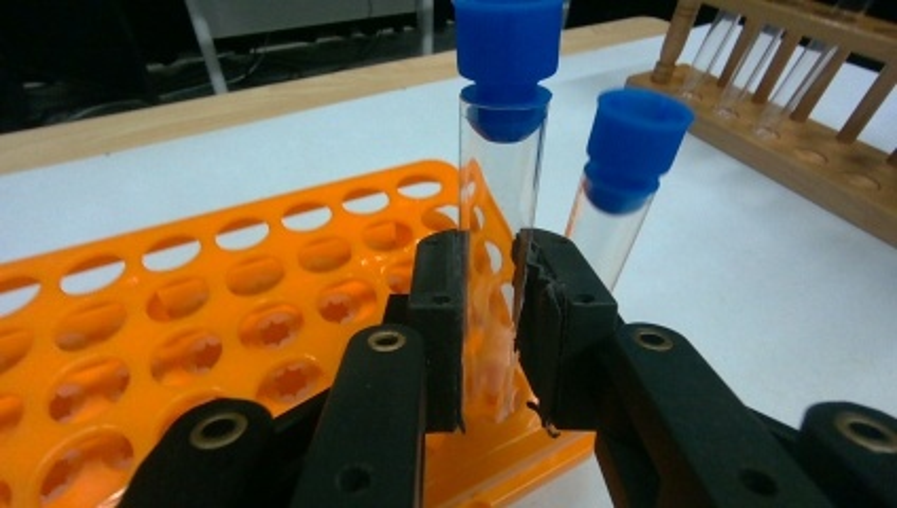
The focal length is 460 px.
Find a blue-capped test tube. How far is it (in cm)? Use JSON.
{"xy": [644, 121], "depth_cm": 7.7}
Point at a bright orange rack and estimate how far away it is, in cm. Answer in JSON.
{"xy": [163, 318], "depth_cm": 13.6}
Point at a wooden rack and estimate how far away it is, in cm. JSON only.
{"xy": [813, 157], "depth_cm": 27.7}
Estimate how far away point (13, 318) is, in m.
0.130
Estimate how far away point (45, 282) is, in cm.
14.0
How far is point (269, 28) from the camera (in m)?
1.488
